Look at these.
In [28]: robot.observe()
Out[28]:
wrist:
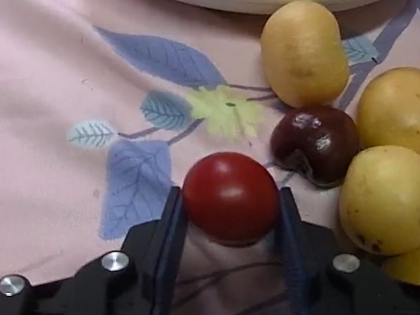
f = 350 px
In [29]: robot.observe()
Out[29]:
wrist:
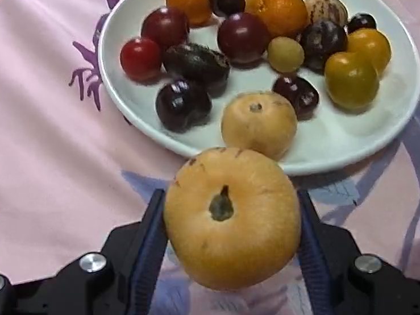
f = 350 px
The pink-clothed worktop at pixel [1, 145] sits 225 mm from the camera.
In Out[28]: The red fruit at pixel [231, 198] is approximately 33 mm in width.
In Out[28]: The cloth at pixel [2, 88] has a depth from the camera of 157 mm.
